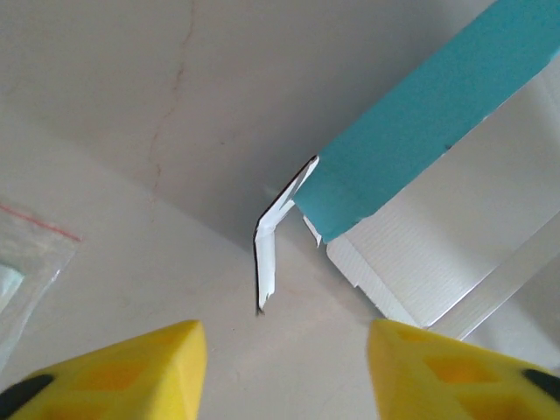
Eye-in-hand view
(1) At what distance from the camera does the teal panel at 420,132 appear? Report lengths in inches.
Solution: 4.2in or so.
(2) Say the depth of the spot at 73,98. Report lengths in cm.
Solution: Looks like 19.7cm.
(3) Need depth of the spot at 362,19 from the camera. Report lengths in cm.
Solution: It's 25.5cm away.
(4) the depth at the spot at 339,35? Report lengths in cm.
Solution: Close to 24.9cm.
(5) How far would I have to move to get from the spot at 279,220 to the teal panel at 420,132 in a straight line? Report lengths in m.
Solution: It's about 0.138m.
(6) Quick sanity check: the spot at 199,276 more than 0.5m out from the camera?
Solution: Nope
